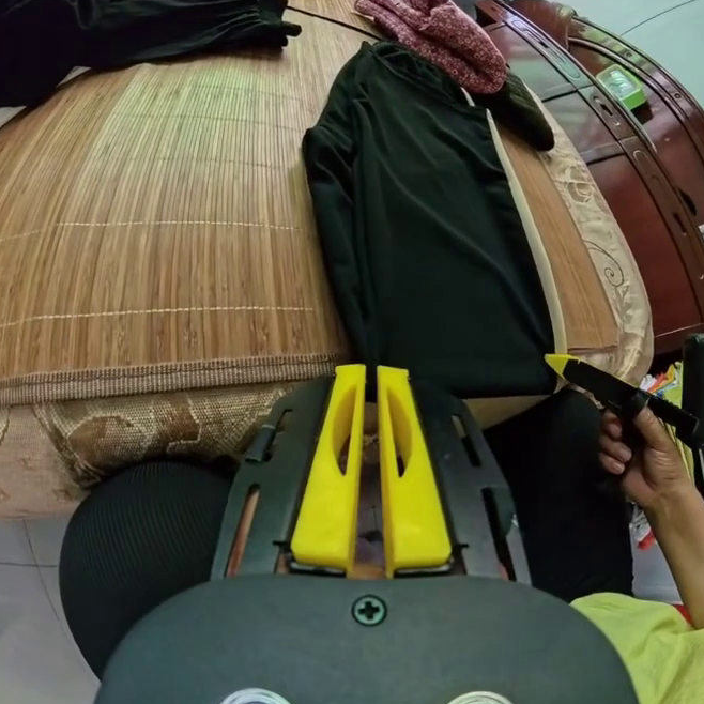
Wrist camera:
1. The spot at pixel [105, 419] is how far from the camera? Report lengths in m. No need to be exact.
About 0.14m.
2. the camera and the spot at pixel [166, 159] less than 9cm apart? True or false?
false
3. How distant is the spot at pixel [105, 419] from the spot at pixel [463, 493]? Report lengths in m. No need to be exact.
Around 0.19m.
